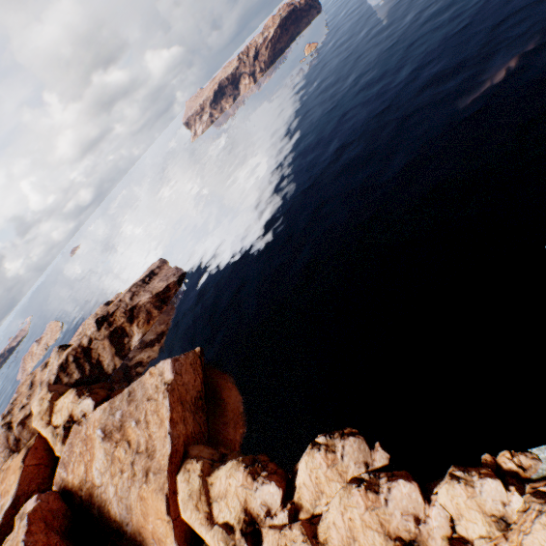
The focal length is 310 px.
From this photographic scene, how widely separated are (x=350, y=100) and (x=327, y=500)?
2900 inches

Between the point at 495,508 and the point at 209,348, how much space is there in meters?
40.3

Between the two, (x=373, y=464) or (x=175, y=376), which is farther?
(x=175, y=376)

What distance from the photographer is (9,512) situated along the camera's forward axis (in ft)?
158

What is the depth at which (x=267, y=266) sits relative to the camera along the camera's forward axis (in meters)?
53.9

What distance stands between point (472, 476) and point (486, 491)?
0.97 m

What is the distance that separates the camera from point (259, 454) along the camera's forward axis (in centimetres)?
3294

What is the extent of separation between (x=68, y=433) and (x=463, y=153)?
75.1 meters

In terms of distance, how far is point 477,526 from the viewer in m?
19.4

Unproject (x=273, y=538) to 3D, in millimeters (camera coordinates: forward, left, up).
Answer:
(25389, 39, -20862)

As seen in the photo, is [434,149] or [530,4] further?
[530,4]

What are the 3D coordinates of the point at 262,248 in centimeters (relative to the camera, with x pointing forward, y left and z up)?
(5826, 209, 477)

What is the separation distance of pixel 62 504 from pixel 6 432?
1405 inches

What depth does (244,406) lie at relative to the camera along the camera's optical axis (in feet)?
130

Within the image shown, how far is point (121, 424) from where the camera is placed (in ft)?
139

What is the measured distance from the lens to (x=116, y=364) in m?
71.3

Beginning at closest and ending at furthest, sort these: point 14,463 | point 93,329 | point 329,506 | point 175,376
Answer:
1. point 329,506
2. point 175,376
3. point 14,463
4. point 93,329

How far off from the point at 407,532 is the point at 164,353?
163 feet

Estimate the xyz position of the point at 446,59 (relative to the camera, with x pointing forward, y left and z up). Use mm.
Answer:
(52712, -30358, 37524)

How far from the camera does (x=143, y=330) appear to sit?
71526 millimetres

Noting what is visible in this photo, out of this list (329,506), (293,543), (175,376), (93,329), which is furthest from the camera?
(93,329)

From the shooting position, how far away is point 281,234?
5658 cm

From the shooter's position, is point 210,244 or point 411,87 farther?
point 210,244
